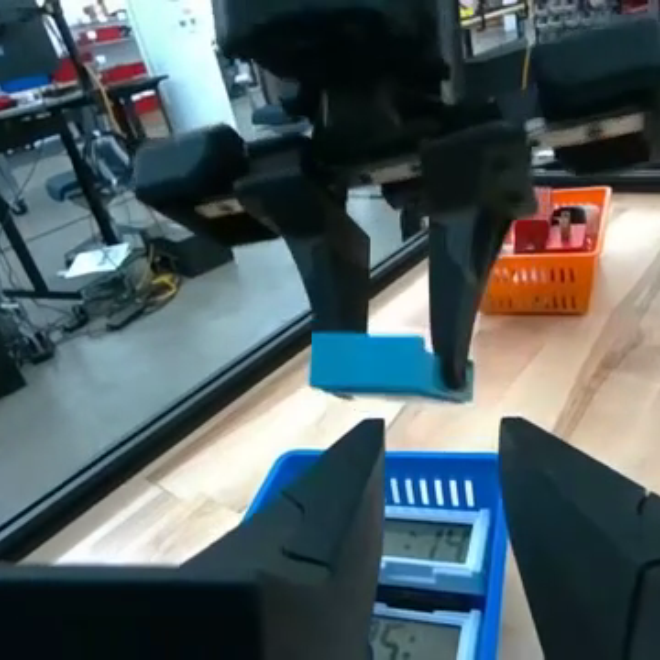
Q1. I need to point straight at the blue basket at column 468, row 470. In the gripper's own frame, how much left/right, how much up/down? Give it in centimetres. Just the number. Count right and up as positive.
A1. 2.4, -9.3

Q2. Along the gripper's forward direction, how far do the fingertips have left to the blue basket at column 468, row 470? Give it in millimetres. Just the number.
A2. 134

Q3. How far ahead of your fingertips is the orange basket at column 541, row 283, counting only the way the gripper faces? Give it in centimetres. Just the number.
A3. 34.6

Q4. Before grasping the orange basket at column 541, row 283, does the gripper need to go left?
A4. no

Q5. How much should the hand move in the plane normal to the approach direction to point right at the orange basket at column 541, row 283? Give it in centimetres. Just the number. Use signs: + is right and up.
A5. 10.4, -6.2

